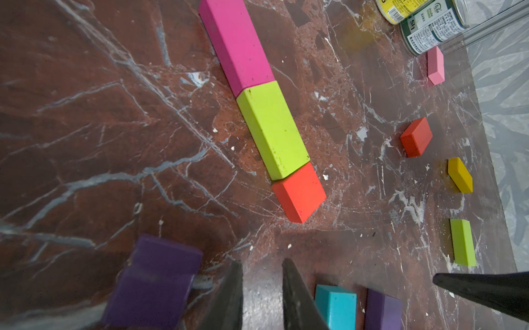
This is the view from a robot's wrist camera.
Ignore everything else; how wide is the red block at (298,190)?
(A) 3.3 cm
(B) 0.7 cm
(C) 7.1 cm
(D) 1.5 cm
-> (A) 3.3 cm
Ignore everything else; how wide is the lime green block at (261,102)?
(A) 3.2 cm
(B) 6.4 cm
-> (A) 3.2 cm
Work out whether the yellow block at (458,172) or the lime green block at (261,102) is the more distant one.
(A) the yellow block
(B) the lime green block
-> (A) the yellow block
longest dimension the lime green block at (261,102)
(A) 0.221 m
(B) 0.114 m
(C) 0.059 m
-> (C) 0.059 m
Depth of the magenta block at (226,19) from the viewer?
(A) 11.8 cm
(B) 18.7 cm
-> (A) 11.8 cm
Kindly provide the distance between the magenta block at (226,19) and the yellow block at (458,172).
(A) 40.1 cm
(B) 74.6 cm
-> (A) 40.1 cm
